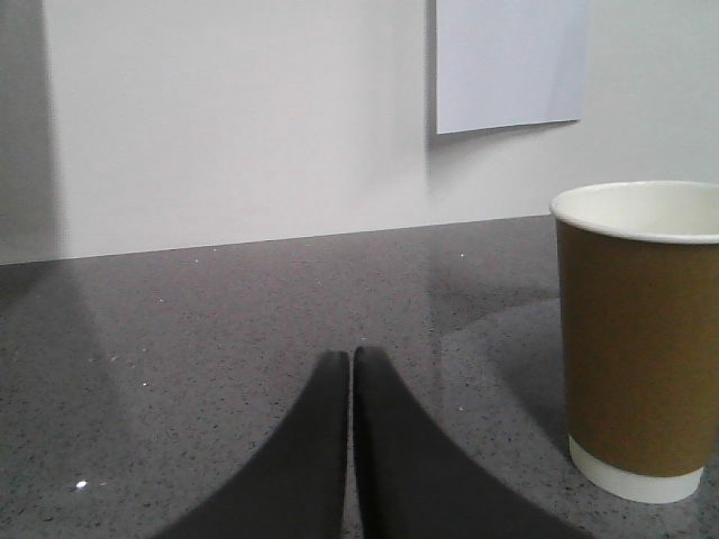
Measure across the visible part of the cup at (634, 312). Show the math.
Real size ≈ 14.9 cm
Edge pixels: (634, 182), (634, 501)
Size in pixels = 501 − 182 = 319 px
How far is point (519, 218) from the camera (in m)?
0.650
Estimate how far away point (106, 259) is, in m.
0.620
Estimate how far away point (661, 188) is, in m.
0.277
